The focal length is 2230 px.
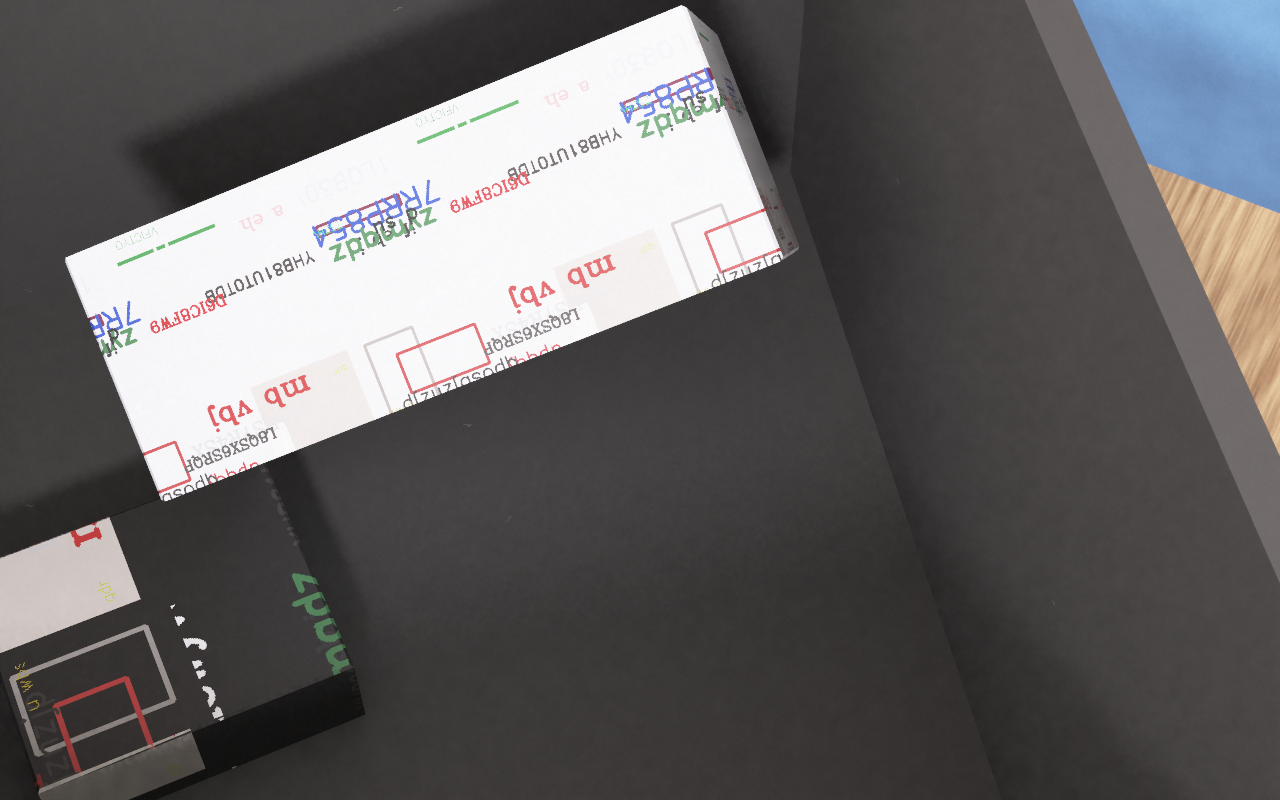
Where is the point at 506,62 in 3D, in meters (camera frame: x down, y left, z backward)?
(-0.096, 0.038, -0.636)

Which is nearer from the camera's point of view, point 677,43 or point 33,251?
point 677,43

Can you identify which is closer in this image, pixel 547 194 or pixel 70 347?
pixel 547 194

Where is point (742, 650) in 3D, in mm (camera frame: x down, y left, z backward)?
(68, -28, -610)

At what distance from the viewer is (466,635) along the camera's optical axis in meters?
0.61

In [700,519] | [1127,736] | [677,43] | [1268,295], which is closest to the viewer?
[1127,736]

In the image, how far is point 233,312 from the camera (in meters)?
0.53

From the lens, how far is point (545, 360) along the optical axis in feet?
2.18

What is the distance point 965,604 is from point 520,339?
147mm

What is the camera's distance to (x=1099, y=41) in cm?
104.7

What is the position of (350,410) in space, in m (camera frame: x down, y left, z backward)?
(0.002, 0.068, -0.526)

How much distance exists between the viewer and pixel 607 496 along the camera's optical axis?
0.64 m

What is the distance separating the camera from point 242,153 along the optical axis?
64.3 centimetres

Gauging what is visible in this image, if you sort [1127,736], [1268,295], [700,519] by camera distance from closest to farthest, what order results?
[1127,736], [700,519], [1268,295]

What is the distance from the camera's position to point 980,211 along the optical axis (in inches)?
19.94

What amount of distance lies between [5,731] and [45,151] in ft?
0.53

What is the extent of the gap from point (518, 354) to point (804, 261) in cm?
18.6

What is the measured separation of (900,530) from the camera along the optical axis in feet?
2.07

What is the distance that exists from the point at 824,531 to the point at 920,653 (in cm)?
4.6

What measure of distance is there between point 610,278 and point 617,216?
1.4 cm

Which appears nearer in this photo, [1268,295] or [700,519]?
[700,519]

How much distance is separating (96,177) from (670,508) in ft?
0.62

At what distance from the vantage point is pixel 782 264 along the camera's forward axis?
685 millimetres
